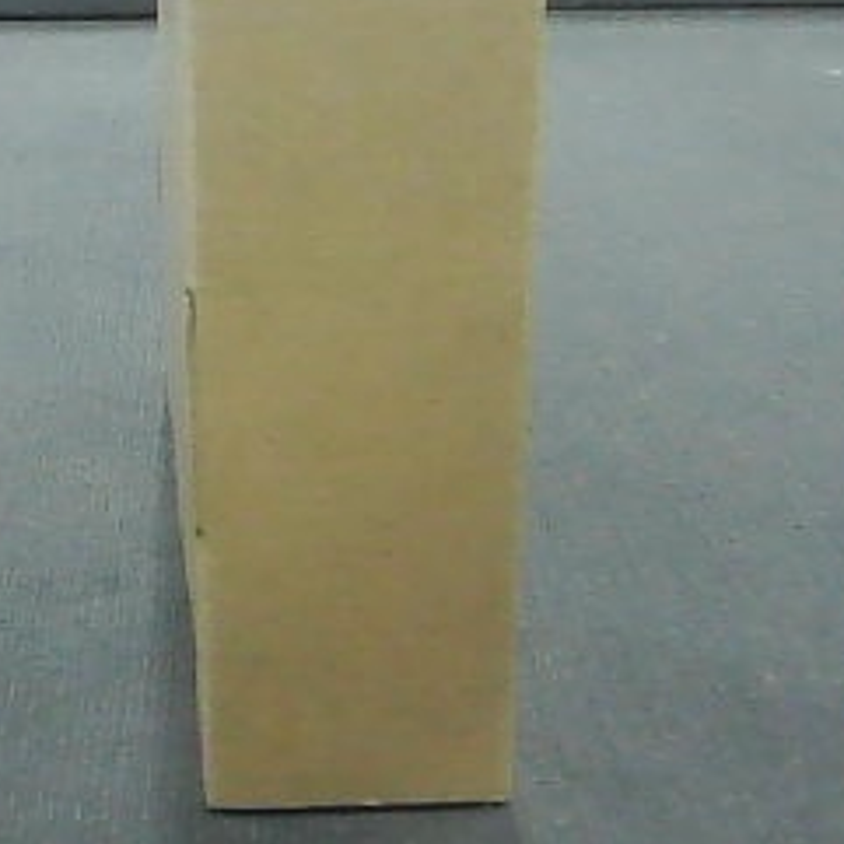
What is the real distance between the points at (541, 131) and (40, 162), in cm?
53.2
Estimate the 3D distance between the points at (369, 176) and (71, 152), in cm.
54.7
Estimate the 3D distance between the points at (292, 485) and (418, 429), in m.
0.022
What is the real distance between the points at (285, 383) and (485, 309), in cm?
3.3
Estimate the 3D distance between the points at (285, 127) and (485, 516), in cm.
7.2
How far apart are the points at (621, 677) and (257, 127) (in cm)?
15.8
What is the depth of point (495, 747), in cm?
30.0
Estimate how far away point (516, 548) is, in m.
0.286
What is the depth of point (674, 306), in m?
0.571
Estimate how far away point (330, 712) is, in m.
0.298
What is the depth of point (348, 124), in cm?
26.0
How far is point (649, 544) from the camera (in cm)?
41.1
